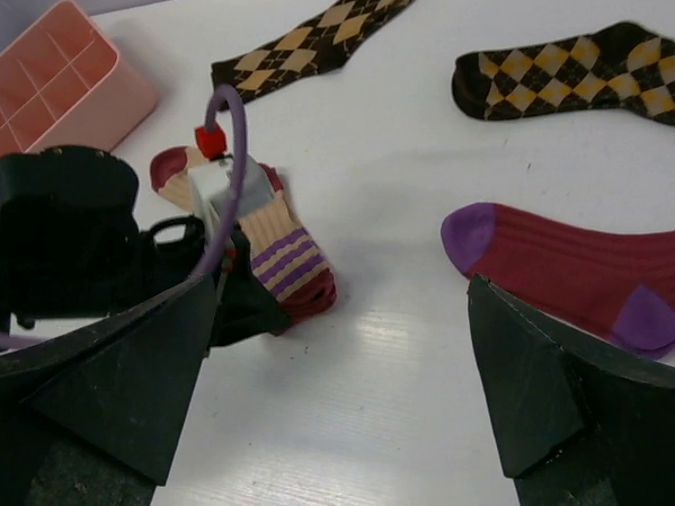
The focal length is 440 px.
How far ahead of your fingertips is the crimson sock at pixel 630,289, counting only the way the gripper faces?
Approximately 0.107 meters
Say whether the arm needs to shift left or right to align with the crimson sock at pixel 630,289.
Right
